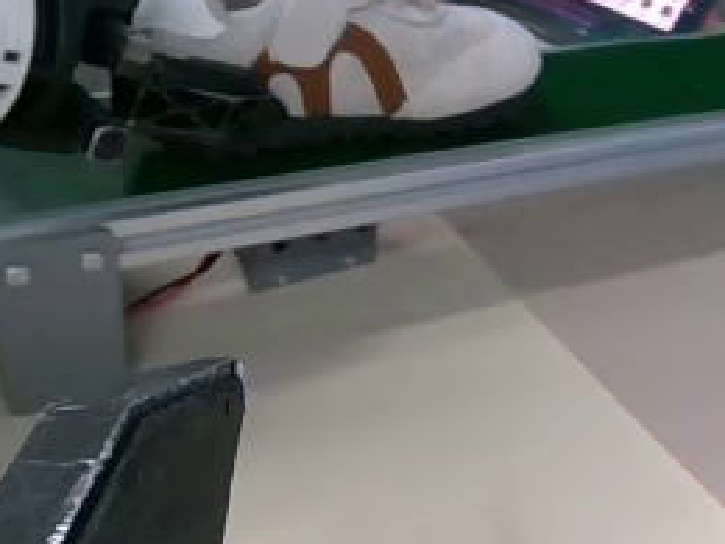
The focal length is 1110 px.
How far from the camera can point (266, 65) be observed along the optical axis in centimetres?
40.4

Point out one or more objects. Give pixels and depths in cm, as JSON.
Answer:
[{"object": "white sneaker", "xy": [327, 23], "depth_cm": 41.0}]

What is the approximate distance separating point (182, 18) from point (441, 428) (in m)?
0.168

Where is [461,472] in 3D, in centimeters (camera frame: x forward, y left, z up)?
(38.7, -3.5, -7.1)

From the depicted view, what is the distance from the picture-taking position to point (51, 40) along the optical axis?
0.350 meters

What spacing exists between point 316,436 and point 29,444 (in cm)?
32.8

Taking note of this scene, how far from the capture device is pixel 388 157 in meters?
0.433

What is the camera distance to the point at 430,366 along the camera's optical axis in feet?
1.440

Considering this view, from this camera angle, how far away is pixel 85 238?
37.2 cm

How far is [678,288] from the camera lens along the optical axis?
50.2cm

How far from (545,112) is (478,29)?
0.054 meters

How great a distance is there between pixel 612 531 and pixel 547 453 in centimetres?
4.4

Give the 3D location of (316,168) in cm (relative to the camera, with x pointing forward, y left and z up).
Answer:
(42.3, 1.6, 3.8)

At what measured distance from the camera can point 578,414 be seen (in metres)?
0.419

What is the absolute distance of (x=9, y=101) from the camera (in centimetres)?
34.6
